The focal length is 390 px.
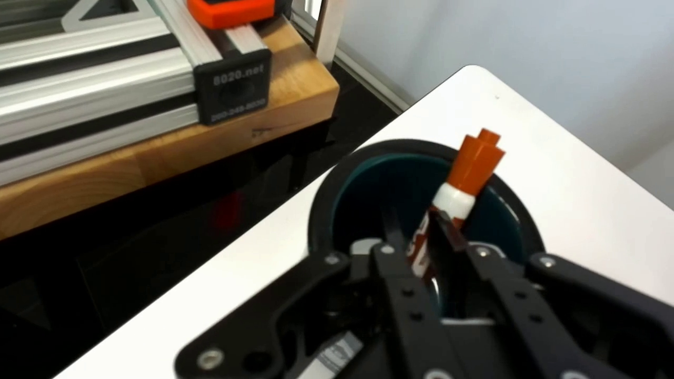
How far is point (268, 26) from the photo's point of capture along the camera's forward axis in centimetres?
24.7

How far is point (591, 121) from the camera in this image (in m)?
1.00

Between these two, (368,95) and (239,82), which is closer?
(239,82)

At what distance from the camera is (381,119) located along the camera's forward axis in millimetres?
1417

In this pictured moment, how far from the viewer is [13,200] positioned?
16.3 cm

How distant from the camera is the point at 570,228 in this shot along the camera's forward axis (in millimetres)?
300

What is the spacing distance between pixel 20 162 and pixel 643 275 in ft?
1.28

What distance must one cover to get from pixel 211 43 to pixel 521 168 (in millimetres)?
259

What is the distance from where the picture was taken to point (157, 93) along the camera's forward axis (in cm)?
16.8

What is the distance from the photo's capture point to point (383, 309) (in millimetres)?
94

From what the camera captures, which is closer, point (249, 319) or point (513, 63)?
point (249, 319)

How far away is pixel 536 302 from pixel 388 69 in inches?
53.87

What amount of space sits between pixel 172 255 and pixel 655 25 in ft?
3.34

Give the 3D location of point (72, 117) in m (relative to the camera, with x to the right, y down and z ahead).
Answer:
(-0.106, -0.029, 0.154)

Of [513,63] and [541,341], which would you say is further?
[513,63]

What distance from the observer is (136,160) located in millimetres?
186

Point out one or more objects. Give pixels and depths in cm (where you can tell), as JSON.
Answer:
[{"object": "table", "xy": [226, 273], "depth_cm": 22.4}, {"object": "marker", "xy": [454, 199], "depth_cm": 16.5}, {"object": "cup", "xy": [322, 211]}, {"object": "grooved metal rail", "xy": [105, 90], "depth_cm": 15.3}]

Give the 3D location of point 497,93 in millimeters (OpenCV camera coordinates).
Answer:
(149, -92, 365)
